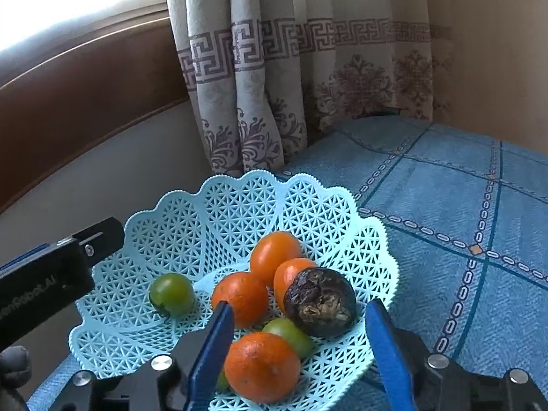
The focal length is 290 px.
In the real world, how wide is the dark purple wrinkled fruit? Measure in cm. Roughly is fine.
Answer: ~4 centimeters
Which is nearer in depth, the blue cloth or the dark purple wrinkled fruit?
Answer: the dark purple wrinkled fruit
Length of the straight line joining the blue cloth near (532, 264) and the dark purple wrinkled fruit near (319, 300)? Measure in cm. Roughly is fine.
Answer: ~20 centimeters
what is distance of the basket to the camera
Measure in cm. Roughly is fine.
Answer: ~25 centimeters
